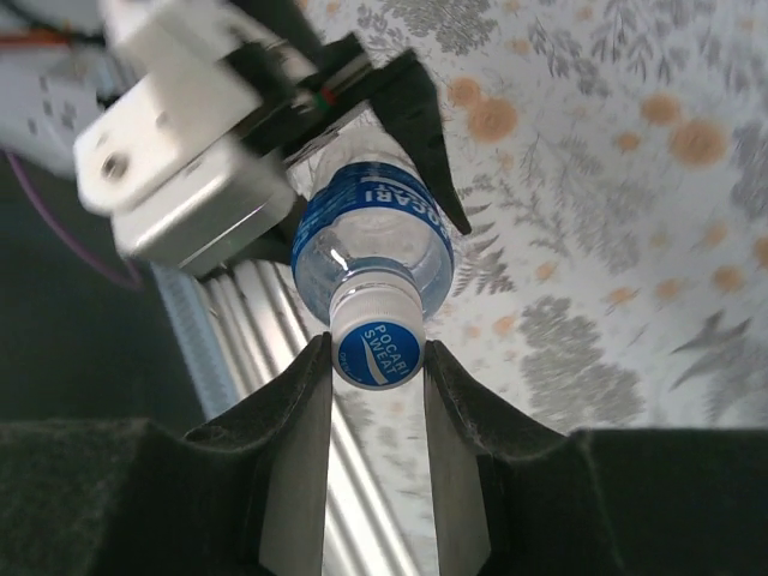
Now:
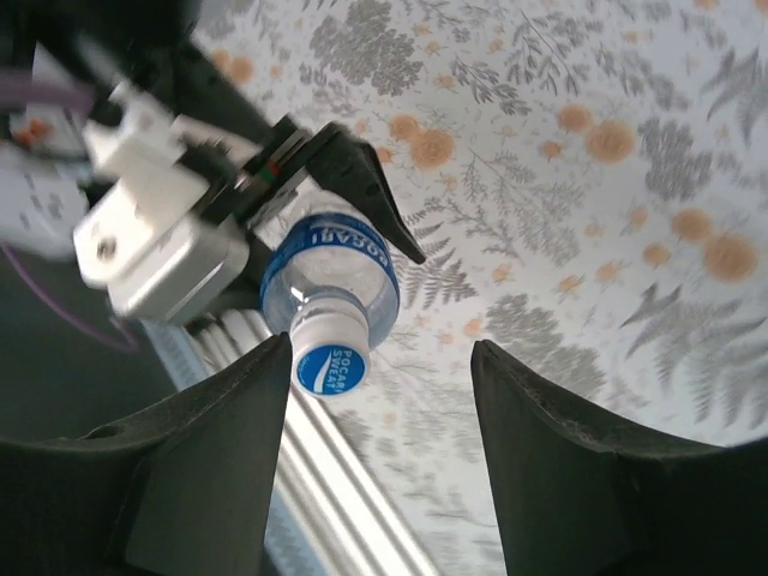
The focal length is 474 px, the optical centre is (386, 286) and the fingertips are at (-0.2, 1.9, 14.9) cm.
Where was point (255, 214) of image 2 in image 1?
[298, 150]
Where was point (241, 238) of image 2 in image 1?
[284, 178]
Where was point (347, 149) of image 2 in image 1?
[421, 86]
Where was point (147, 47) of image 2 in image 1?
out of view
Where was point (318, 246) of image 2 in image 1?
[373, 206]
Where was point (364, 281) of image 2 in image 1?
[421, 256]
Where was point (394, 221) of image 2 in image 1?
[449, 187]
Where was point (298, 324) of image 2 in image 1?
[345, 297]
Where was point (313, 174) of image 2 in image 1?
[377, 111]
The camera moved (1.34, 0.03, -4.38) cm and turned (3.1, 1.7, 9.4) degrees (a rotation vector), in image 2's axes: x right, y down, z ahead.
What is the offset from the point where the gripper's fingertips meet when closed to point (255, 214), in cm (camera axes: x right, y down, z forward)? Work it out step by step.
Match in image 1: (298, 150)
Lens distortion: small
Without the rotation = (298, 150) rotated by (-3.1, -1.7, -9.4) degrees = (266, 194)
Shift in y = 194 - 214 = -20 px
Pixels from centre = 194 - 286 = -92 px
Depth = (focal length * move down - pixels from centre * move ahead) / shift = (474 * 0.03 - (-92) * (-4.38)) / (-20) = (14.22 - 402.96) / (-20) = -388.74 / (-20) = 19.4 cm
Right of the camera = (x - centre x) * depth / focal length = (255 - 386) * 19.4 / 474 = -5.4 cm
Down from the camera = (y - centre y) * depth / focal length = (214 - 286) * 19.4 / 474 = -2.9 cm
Offset = (right, down, depth) - fingertips = (-5.4, -2.9, 19.4) - (-0.2, 1.9, 14.9) = (-5.2, -4.8, 4.5) cm
Between the fingers? no
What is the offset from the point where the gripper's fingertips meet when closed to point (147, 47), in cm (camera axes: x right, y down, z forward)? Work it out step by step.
Match in image 1: out of view, so can't triangulate
Estimated depth ≈ 19.2 cm
Right of the camera ≈ -9.8 cm
Down from the camera ≈ -9.8 cm
Offset = (right, down, depth) - fingertips = (-9.8, -9.8, 19.2) - (-0.2, 1.9, 14.9) = (-9.6, -11.7, 4.3) cm
Between the fingers? no
